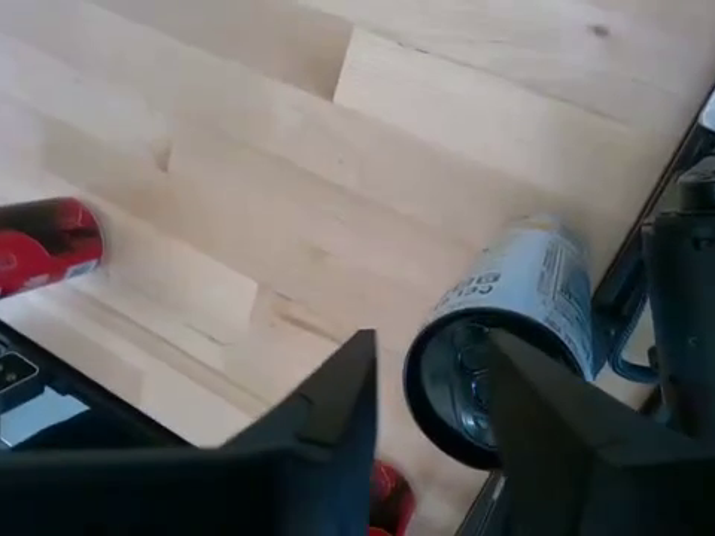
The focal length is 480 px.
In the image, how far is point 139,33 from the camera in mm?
344

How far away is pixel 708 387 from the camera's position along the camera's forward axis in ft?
0.425

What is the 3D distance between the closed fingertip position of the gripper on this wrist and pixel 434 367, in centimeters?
4.4

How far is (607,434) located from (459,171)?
22.9cm

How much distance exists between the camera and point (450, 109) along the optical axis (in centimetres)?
26.8

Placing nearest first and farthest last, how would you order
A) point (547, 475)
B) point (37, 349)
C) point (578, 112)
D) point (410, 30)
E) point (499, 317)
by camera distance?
point (547, 475), point (499, 317), point (578, 112), point (410, 30), point (37, 349)

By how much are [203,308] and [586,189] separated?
28.6cm

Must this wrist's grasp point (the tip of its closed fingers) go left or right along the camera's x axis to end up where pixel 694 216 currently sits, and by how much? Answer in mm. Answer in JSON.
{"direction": "right", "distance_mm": 68}

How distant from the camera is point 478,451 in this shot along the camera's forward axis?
0.480 ft

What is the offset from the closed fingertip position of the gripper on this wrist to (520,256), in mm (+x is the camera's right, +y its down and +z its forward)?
(45, -23, 79)

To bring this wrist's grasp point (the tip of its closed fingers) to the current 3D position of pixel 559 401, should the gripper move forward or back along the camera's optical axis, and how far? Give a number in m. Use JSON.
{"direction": "back", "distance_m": 0.037}

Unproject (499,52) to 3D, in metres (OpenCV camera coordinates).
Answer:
(0.075, -0.113, 0.250)

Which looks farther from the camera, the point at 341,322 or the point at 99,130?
the point at 99,130

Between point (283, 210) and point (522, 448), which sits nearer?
point (522, 448)

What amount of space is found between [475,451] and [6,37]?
0.463 meters

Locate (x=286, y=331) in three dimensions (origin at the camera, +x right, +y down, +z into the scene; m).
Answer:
(-0.050, 0.046, 0.357)

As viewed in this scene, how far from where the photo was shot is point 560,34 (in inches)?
9.27

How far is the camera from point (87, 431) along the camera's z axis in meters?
0.477

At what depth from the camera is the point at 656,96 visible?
22.5cm

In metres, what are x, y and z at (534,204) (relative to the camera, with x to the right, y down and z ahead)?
(0.097, -0.035, 0.261)

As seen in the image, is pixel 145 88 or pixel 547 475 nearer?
pixel 547 475

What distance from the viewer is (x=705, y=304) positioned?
12.3cm

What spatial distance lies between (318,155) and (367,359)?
24.0cm

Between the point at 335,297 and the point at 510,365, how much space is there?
0.806 ft

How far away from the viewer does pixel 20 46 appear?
0.395 m

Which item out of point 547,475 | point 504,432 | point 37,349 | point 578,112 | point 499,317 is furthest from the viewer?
point 37,349

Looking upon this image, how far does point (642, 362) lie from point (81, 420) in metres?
0.486
